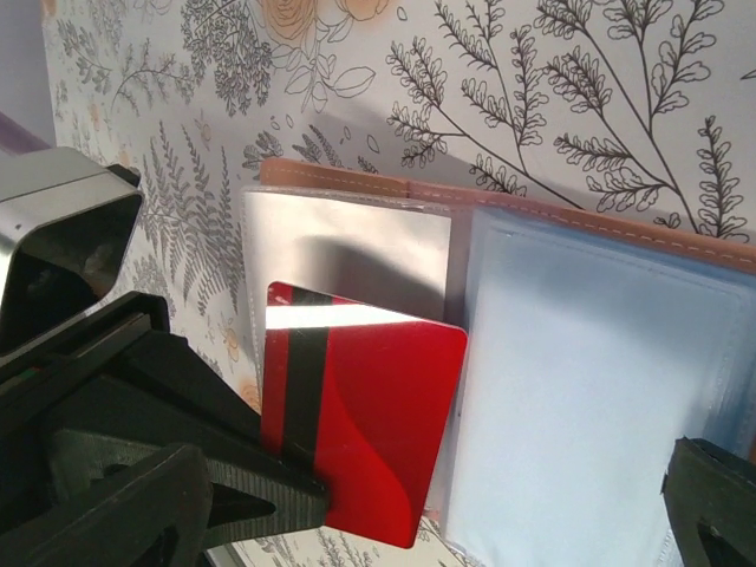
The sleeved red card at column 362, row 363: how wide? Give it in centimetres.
Approximately 5.4 centimetres.
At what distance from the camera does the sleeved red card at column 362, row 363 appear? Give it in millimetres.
137 millimetres.
